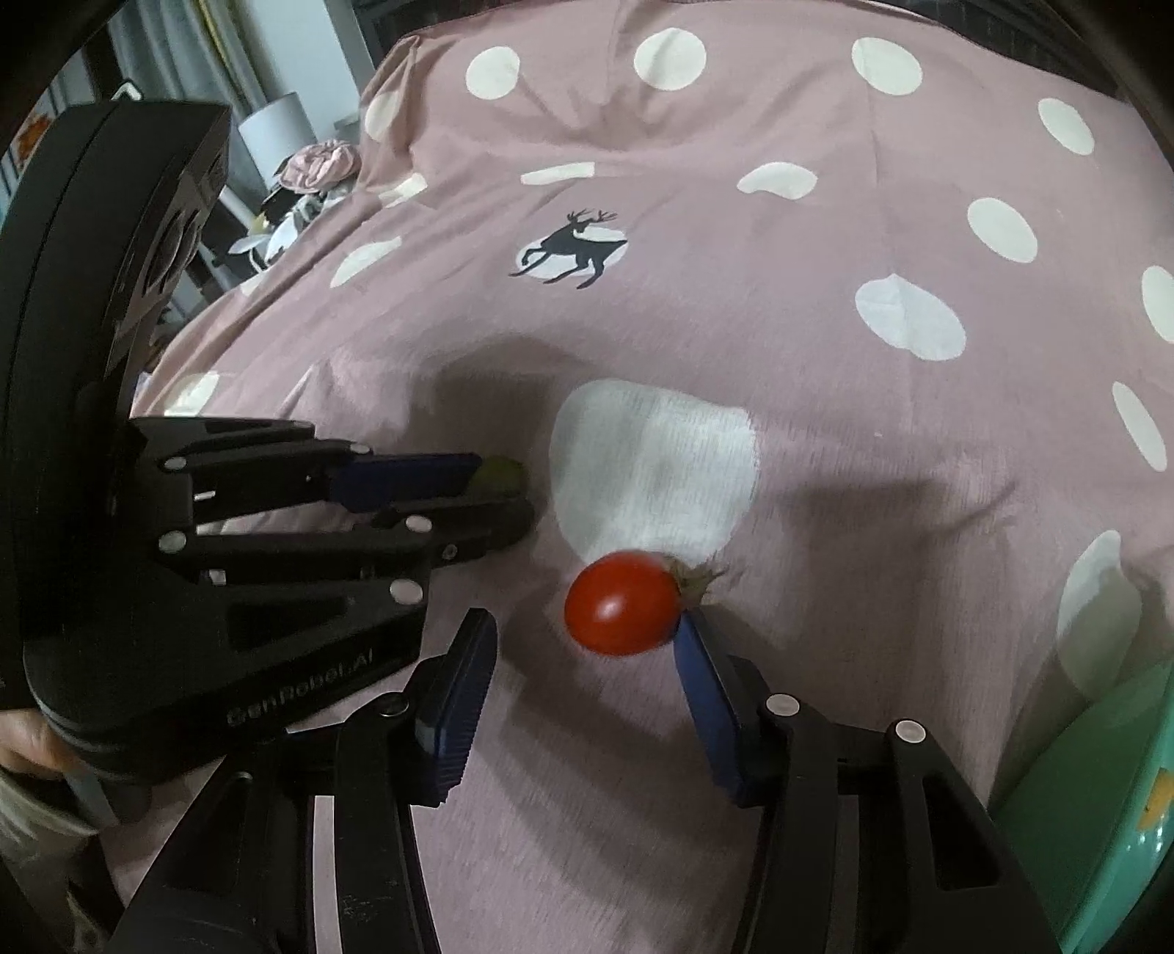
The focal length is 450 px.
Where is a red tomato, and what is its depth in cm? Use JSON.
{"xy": [621, 607], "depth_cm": 10.8}
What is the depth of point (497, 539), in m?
0.138
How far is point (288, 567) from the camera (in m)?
0.079
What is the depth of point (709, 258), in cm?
22.0
